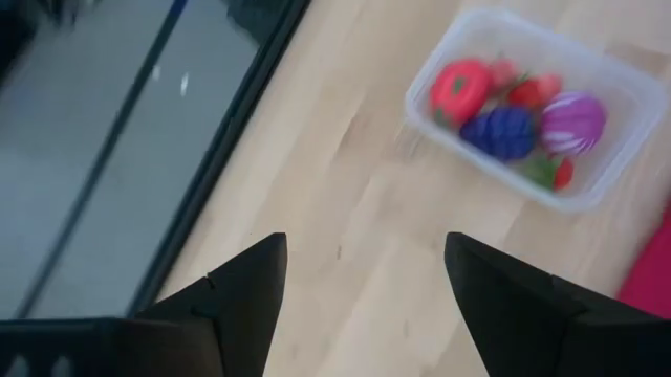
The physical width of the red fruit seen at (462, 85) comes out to 5 centimeters.
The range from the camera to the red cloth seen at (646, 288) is 28 centimeters.
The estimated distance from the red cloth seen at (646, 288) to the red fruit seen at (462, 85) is 23 centimeters.
